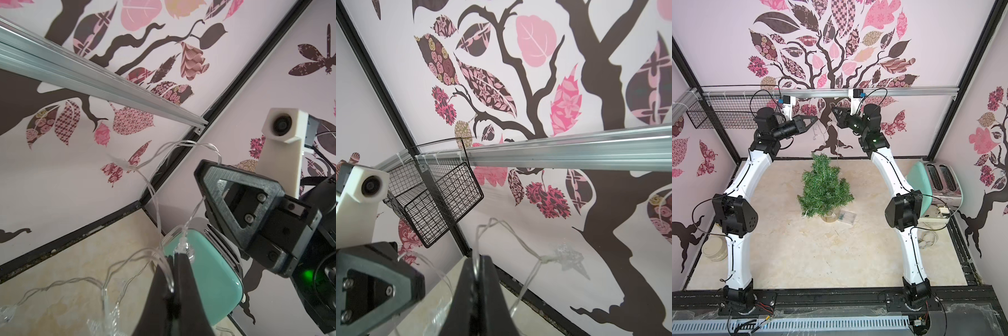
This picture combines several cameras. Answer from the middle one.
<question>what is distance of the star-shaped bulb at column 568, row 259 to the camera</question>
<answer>41.1 cm.</answer>
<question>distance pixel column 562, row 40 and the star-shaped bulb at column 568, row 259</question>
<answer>36.7 cm.</answer>
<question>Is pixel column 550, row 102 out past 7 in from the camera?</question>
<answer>Yes.</answer>
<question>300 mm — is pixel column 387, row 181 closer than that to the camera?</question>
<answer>Yes.</answer>
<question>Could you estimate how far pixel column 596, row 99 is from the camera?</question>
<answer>23.0 cm.</answer>
